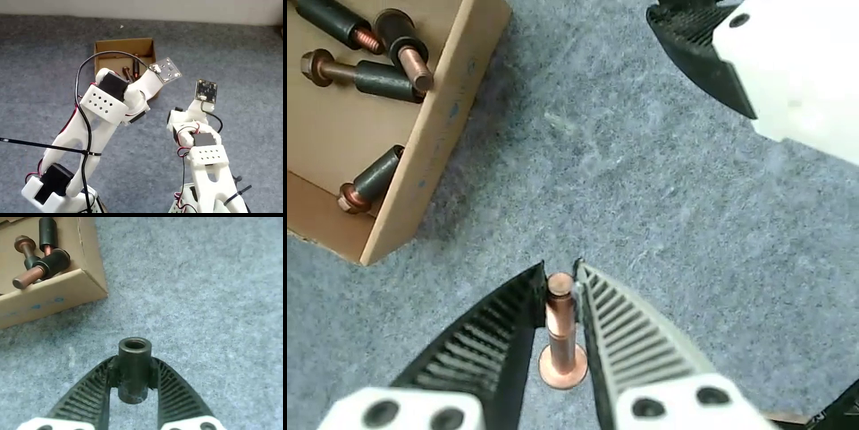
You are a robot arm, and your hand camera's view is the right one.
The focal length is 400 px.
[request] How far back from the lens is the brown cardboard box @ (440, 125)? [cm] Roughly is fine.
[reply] 21 cm, roughly.
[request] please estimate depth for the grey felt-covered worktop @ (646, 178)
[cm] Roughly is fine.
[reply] Estimated at 23 cm.
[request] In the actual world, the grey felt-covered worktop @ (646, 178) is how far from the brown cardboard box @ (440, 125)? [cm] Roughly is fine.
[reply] Somewhere around 12 cm.
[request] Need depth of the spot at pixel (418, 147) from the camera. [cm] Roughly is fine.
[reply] Roughly 19 cm from the viewpoint.
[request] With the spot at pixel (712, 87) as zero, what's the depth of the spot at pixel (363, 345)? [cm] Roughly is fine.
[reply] Close to 16 cm.
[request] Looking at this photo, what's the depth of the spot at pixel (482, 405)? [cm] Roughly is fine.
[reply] It's roughly 7 cm from the lens.
